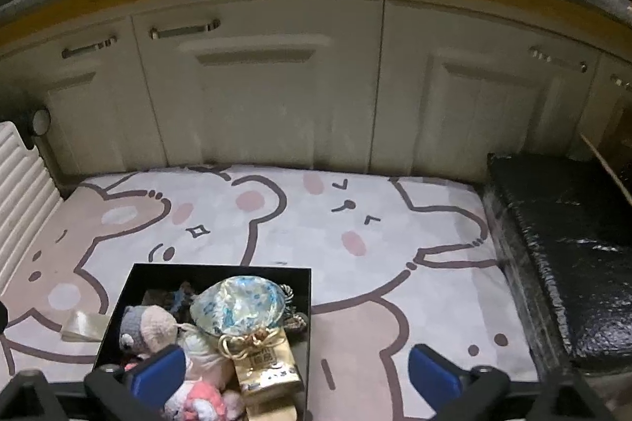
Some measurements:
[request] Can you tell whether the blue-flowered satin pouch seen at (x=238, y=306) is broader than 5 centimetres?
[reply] yes
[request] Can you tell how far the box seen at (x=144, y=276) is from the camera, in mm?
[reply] The camera is 390 millimetres from the box seen at (x=144, y=276).
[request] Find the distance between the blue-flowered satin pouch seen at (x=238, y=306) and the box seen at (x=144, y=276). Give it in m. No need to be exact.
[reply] 0.13 metres
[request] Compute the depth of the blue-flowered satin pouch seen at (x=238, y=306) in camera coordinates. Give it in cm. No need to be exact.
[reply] 33 centimetres from the camera.
